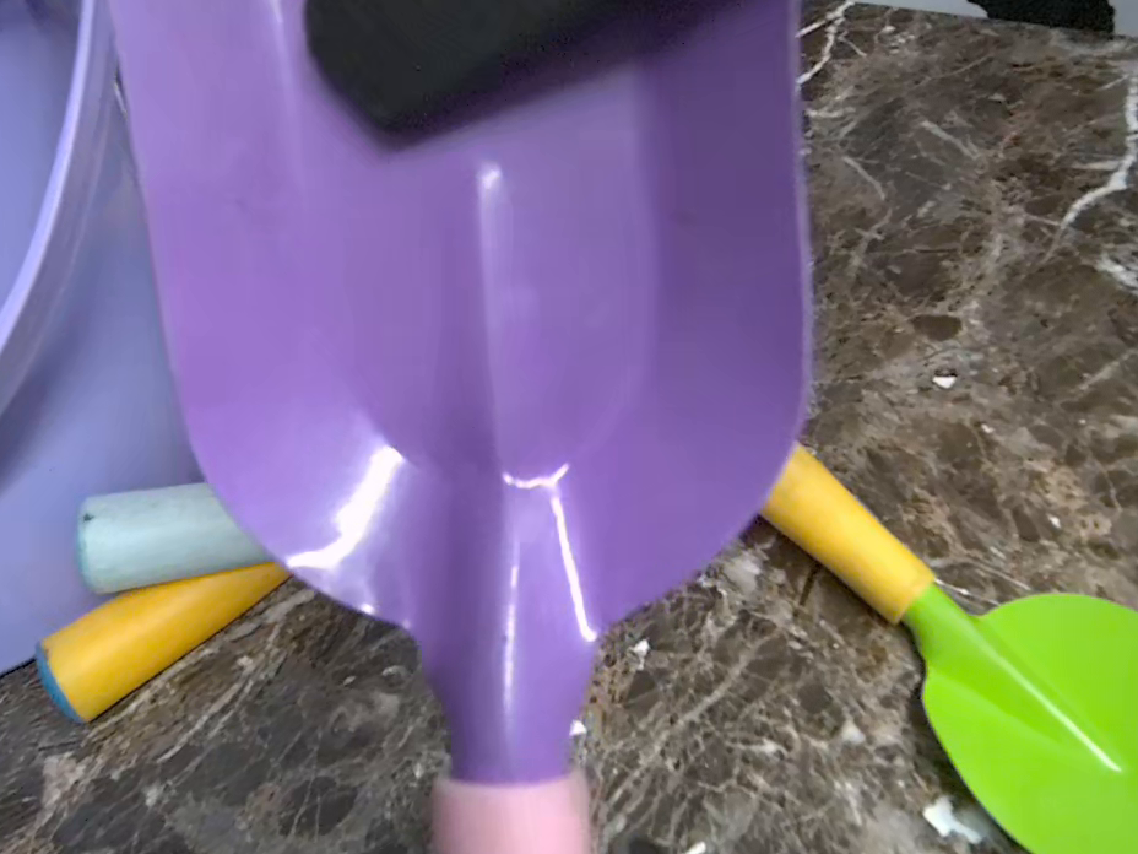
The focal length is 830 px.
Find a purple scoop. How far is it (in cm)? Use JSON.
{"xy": [486, 324], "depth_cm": 9.6}
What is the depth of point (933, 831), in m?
0.191
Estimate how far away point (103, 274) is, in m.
0.225
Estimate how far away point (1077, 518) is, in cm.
24.5
